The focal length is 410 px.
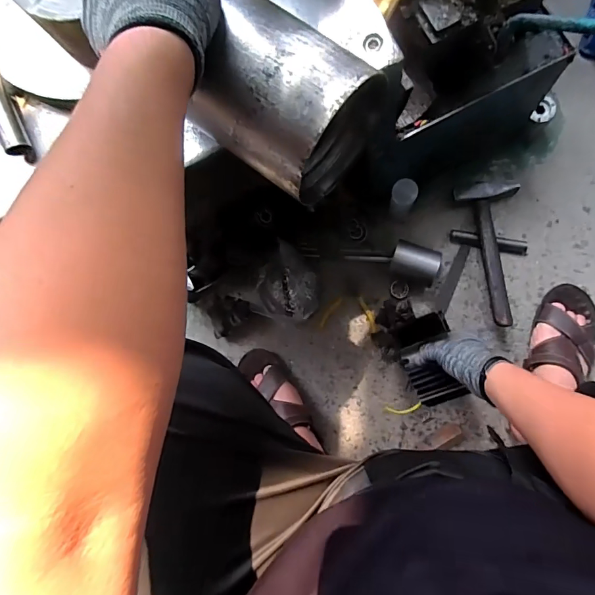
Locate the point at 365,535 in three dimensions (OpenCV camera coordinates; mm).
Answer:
(45, 150, 270)

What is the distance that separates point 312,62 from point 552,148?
705 millimetres

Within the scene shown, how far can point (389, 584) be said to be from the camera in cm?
26.0

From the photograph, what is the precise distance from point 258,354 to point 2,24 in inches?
23.47

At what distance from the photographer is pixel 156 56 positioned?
0.756 ft

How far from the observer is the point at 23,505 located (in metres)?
0.15

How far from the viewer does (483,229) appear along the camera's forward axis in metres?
0.76

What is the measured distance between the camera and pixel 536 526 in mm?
308

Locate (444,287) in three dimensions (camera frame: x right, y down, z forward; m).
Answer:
(0.287, -0.022, 0.787)

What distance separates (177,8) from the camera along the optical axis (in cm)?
25.0

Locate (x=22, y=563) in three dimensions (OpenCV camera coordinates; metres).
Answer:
(-0.088, 0.085, 0.145)

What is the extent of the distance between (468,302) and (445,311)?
0.05m

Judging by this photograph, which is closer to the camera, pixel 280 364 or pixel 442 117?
pixel 442 117

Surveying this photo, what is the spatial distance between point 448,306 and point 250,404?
19.26 inches

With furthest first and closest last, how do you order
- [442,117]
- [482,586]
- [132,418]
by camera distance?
[442,117] → [482,586] → [132,418]

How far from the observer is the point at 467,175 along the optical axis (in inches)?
31.00

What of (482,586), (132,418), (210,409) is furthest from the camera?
(210,409)

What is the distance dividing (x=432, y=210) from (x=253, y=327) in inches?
16.90

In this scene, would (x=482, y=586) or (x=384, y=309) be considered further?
(x=384, y=309)

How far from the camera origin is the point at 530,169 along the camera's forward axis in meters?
0.78

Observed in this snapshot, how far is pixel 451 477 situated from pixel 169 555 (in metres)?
0.26

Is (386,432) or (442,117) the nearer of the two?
(442,117)

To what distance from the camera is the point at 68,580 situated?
0.506ft
